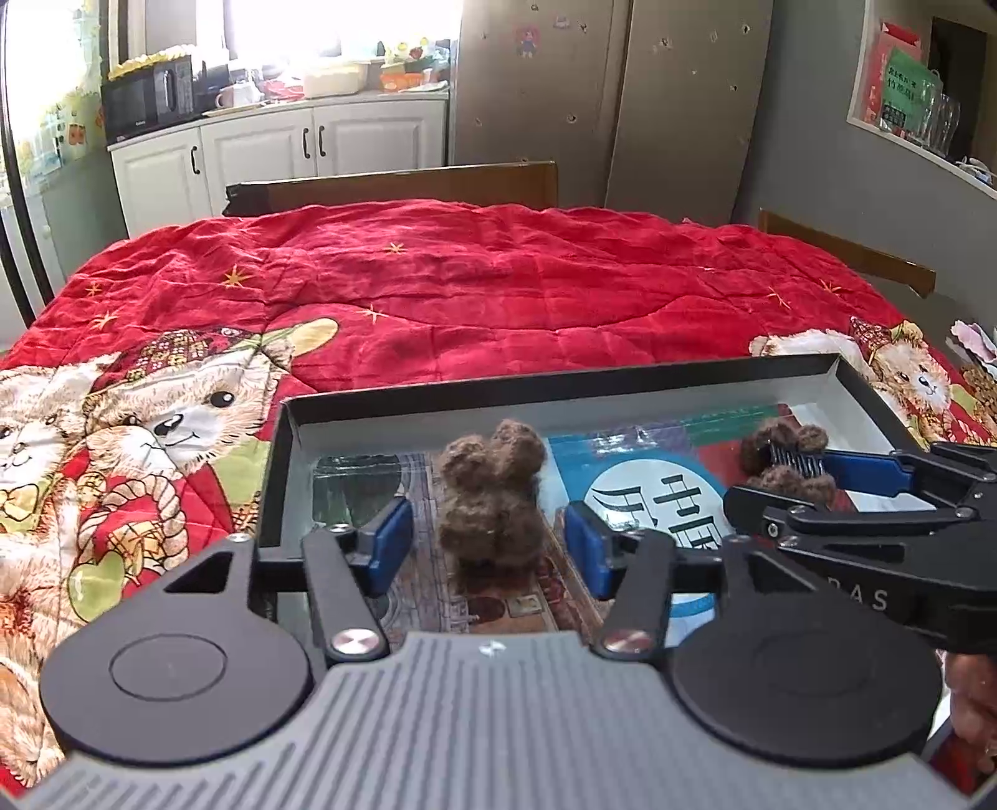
the fuzzy brown hair clip at x=490, y=516 width (real)	27 mm
